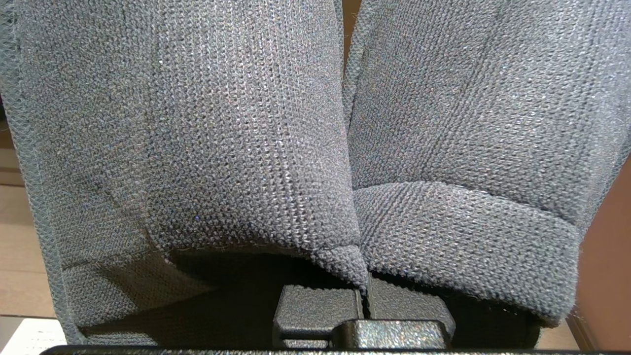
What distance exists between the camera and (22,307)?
677mm

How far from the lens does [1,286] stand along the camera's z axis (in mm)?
704

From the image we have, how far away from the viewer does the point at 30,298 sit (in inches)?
27.22

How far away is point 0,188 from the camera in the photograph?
0.892 meters

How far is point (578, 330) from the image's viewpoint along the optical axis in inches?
28.81

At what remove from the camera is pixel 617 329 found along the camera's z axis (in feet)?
2.176

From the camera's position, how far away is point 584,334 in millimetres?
720

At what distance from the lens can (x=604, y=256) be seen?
27.66 inches
